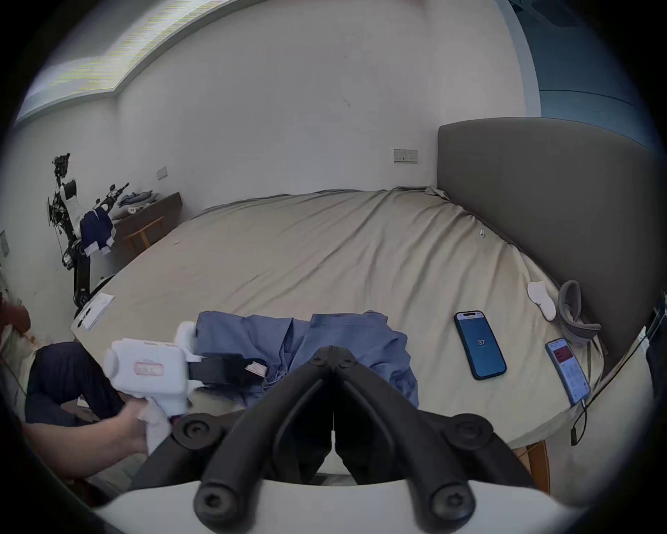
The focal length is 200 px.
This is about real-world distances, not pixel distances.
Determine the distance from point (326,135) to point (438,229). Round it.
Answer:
about 1.03 metres
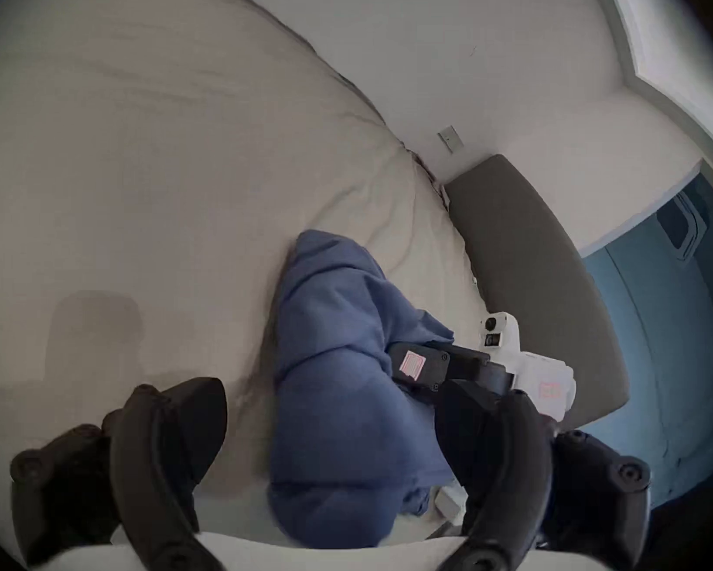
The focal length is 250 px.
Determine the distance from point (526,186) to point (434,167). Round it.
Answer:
about 0.59 metres
